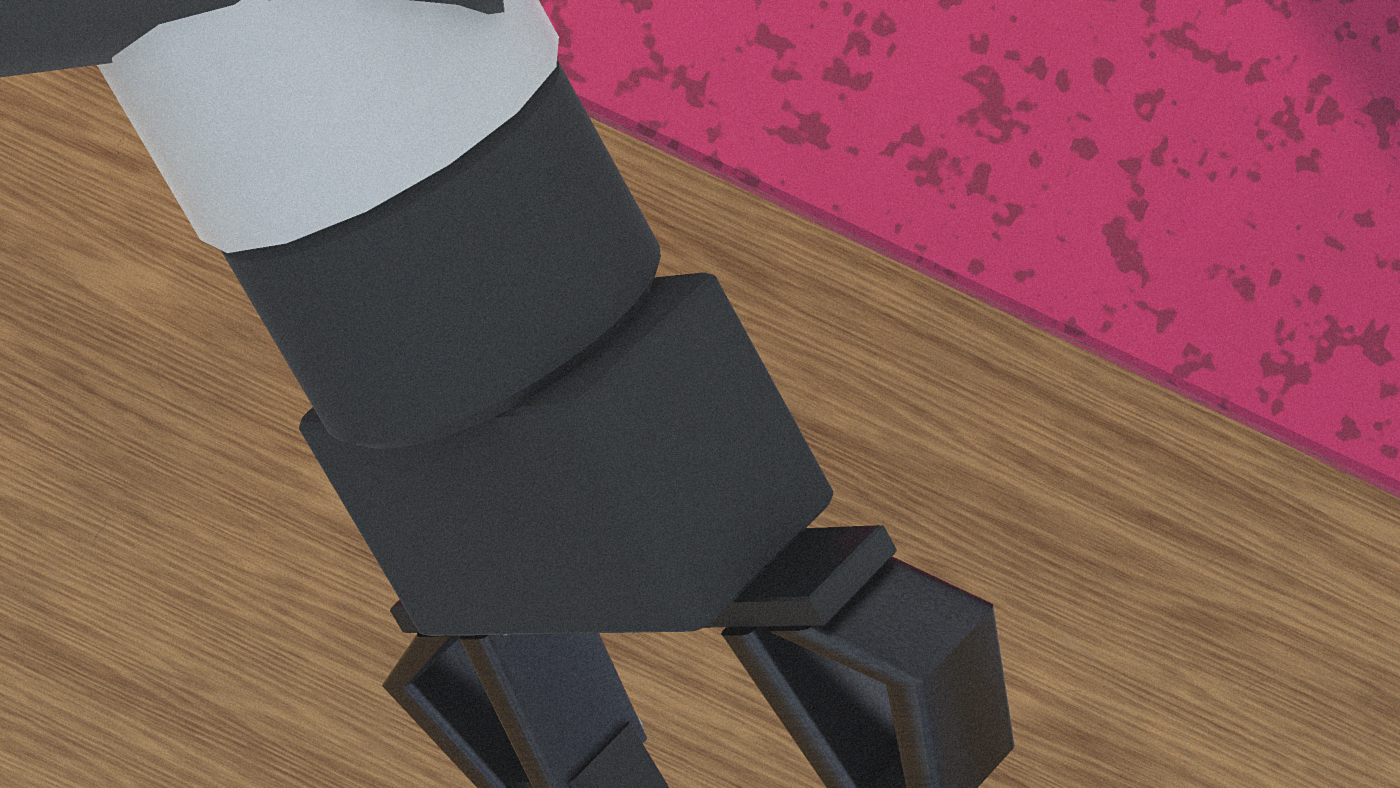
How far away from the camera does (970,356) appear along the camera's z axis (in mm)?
1958

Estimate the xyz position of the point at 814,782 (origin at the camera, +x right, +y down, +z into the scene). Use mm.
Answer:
(48, 161, 1955)

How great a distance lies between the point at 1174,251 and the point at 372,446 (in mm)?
365

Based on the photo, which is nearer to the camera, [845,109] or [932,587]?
[932,587]

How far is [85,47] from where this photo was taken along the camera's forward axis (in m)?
0.76

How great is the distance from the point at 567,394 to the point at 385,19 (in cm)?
6.9

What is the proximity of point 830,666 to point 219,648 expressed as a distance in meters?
1.18

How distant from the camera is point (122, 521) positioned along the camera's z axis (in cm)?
195.7

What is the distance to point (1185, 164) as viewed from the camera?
1111 millimetres

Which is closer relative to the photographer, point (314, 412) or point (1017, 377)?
point (314, 412)

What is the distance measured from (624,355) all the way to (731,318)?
2.4cm

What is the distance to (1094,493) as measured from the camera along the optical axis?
1.96 metres

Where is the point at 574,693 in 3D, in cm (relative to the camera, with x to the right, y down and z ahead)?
(-2.3, 5.5, 85.7)

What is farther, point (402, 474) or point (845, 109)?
point (845, 109)

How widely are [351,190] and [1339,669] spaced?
1.25 m

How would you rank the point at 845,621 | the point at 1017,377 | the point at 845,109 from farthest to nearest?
the point at 1017,377 → the point at 845,109 → the point at 845,621

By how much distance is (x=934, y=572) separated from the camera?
1.96 m

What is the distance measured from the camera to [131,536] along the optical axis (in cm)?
195.7

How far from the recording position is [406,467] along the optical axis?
80.6 centimetres

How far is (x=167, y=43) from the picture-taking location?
751 mm

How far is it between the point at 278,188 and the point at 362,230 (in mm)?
15

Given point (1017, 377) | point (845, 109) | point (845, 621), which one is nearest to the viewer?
point (845, 621)

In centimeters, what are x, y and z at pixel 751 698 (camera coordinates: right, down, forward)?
(2.1, 12.7, 195.6)
